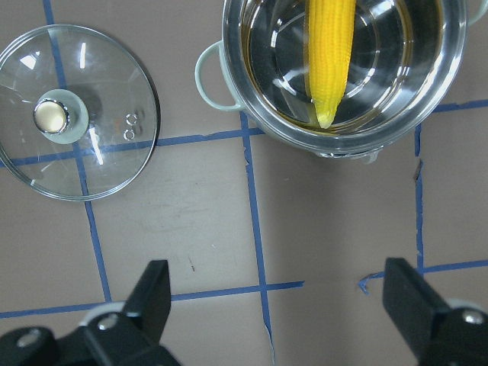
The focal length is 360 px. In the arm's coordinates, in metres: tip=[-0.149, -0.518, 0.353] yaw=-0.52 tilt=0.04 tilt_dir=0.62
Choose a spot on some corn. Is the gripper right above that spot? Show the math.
Corn: at (329, 17)
Going straight down, the gripper lands at: (259, 166)
Offset right in the picture ≈ 0.077 m
Offset up in the picture ≈ 0.174 m
Picture right, in the arm's axes = (cos(yaw), sin(yaw)) = (cos(-0.52), sin(-0.52)) = (0.868, -0.497)
Picture up, in the arm's axes = (-sin(yaw), cos(yaw)) = (0.497, 0.868)
Move = offset right × picture right + offset up × picture up = 0.077 × (0.868, -0.497) + 0.174 × (0.497, 0.868) = (0.153, 0.113) m
Goal = tip + move = (-0.149, -0.518) + (0.153, 0.113) = (0.004, -0.405) m
Distance to move = √(0.153² + 0.113²) = 0.190 m
Lined up (within 0.02 m)? 0.190 ≥ 0.02, so no
